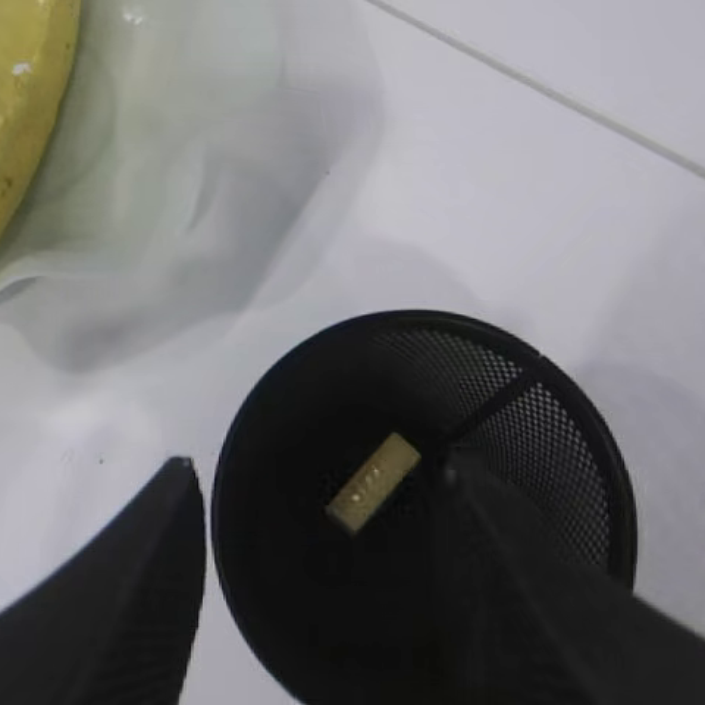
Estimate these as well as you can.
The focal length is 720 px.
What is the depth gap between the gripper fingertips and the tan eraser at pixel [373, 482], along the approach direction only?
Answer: About 8 cm
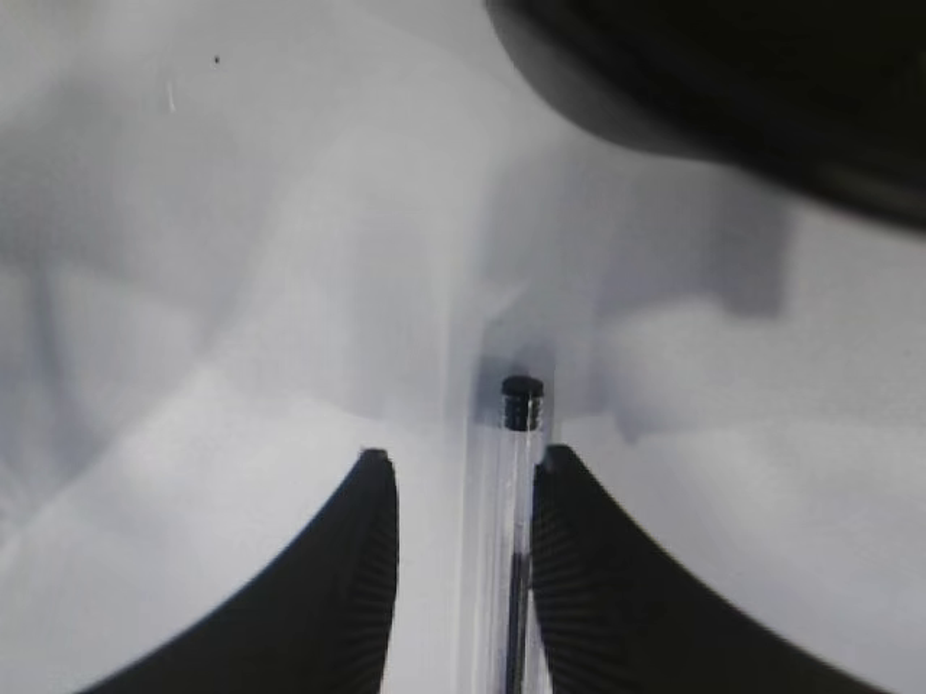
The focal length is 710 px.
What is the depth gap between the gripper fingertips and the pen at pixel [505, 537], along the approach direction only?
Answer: About 2 cm
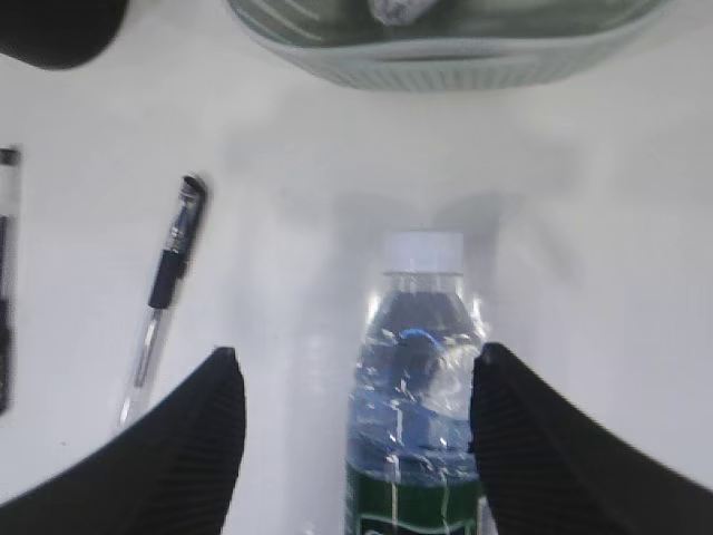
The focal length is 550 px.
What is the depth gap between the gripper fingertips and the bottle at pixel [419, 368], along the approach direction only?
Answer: About 7 cm
